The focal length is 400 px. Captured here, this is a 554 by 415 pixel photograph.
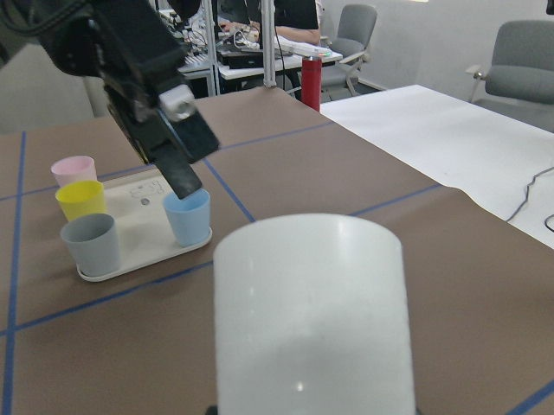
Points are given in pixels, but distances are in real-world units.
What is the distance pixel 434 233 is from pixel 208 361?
1.445 feet

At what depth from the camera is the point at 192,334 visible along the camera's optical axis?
1.770 ft

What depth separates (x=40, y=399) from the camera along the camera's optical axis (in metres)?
0.465

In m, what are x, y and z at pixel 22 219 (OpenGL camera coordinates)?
(-0.496, -0.025, -0.777)

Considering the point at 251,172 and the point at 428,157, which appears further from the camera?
the point at 428,157

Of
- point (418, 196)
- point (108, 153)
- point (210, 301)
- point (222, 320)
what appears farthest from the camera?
point (108, 153)

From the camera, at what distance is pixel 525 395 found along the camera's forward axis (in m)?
0.454

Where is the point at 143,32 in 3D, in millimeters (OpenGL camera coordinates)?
(-94, 121, -278)

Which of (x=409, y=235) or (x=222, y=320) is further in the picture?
(x=409, y=235)

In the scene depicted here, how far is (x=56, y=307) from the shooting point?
584 millimetres

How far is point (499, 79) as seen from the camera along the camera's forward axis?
2.371 meters

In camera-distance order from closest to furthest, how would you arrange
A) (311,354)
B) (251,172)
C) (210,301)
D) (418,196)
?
1. (311,354)
2. (210,301)
3. (418,196)
4. (251,172)

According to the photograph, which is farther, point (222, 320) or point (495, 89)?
point (495, 89)

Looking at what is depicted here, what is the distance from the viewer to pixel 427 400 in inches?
17.81

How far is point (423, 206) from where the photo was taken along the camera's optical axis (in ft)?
2.540

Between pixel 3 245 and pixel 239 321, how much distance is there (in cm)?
75.0

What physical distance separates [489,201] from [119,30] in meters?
0.938

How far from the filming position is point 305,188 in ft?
2.766

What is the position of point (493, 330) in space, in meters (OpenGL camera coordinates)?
(0.286, -0.165, -0.529)

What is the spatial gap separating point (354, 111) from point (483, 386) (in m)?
1.163

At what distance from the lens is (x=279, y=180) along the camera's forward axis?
87.8 centimetres

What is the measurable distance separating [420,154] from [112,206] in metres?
0.861

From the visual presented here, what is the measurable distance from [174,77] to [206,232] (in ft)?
1.408
